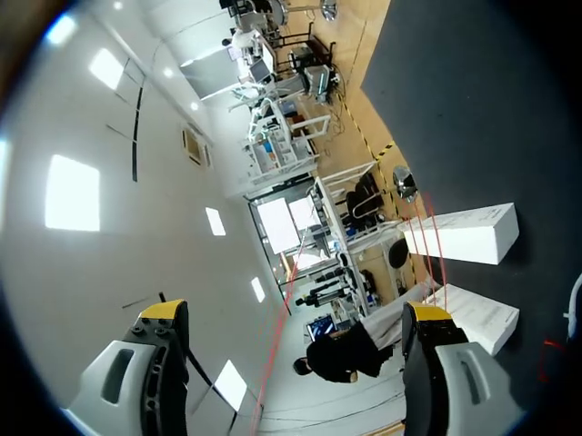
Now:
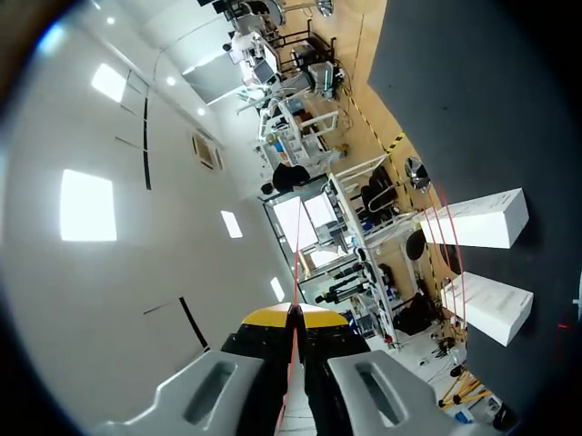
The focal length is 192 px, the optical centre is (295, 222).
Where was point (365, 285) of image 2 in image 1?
[345, 290]
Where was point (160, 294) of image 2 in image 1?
[140, 289]
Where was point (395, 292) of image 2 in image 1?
[376, 298]
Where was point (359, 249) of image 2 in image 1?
[341, 254]
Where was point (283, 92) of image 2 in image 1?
[277, 92]
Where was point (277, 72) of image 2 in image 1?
[273, 72]
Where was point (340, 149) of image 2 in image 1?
[329, 153]
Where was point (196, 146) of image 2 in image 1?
[186, 141]
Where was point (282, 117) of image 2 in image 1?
[274, 118]
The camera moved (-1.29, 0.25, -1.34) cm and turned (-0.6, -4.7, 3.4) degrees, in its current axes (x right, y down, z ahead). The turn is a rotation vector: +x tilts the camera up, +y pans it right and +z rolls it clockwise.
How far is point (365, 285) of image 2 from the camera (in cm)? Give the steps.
In image 1: (345, 290)
Lens distortion: too large to triangulate
Depth by eye ≈ 217.6 cm
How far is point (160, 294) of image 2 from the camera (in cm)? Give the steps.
In image 1: (140, 289)
Lens distortion: too large to triangulate
Depth by eye ≈ 137.4 cm
